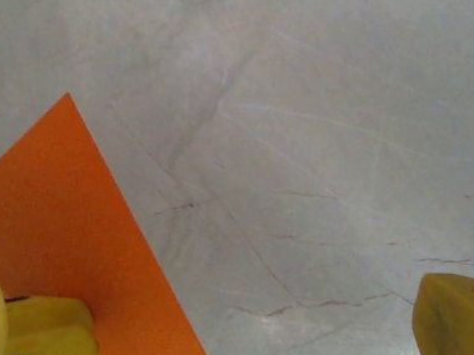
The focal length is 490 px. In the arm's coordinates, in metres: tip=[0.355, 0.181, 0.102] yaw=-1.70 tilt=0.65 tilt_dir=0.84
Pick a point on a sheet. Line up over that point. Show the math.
Sheet: pixel (56, 218)
Where the gripper would land: (346, 195)
Gap right in the picture ≈ -0.151 m
Gap up in the picture ≈ -0.033 m
Picture right, in the arm's axes = (cos(yaw), sin(yaw)) = (cos(-1.70), sin(-1.70)) = (-0.129, -0.992)
Picture up, in the arm's axes = (-sin(yaw), cos(yaw)) = (0.992, -0.129)
Move = gap right × picture right + gap up × picture up = -0.151 × (-0.129, -0.992) + (-0.033) × (0.992, -0.129) = (-0.013, 0.154) m
Goal = tip + move = (0.355, 0.181) + (-0.013, 0.154) = (0.342, 0.335) m
Distance to move = √((-0.013)² + 0.154²) = 0.155 m
Lined up before the move (within 0.02 m)? 0.155 ≥ 0.02, so no
